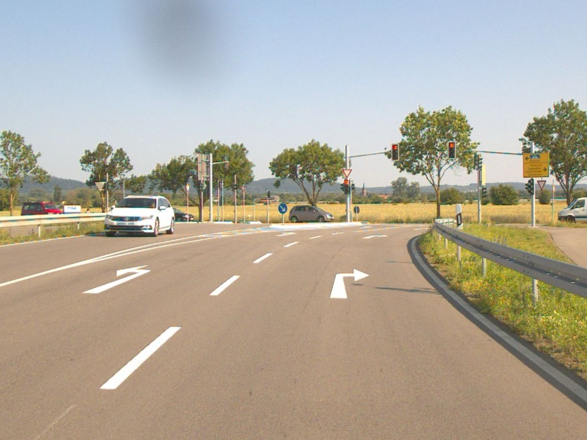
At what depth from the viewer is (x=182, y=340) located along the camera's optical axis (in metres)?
8.63

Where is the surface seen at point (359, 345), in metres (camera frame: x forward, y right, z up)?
(8.46, 0.68, -1.22)

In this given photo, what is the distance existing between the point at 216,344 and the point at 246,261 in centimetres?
1052

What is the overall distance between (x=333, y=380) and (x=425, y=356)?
1.40 m

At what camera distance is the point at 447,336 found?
8.89m

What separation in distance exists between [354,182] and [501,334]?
190 feet

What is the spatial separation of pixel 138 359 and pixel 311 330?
91.1 inches

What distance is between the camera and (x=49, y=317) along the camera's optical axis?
10.2 metres

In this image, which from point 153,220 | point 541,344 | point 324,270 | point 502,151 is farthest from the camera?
point 502,151

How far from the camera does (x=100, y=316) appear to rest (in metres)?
10.2

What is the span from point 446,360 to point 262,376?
5.91 ft

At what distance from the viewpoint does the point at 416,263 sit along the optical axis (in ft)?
61.1

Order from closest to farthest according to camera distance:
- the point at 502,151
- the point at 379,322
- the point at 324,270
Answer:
the point at 379,322, the point at 324,270, the point at 502,151

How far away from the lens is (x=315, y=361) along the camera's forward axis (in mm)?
7623

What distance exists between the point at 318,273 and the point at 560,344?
317 inches

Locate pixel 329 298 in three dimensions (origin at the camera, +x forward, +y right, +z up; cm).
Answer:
(1226, 54, -111)

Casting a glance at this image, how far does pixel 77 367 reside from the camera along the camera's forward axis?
23.8 feet

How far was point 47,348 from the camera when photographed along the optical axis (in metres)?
8.22

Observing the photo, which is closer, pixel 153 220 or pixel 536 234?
pixel 153 220

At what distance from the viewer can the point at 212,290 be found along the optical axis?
512 inches

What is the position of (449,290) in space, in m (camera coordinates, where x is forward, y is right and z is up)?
(13.41, 2.56, -1.09)

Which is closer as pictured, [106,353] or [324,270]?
[106,353]

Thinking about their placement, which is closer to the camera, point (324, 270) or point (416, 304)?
point (416, 304)
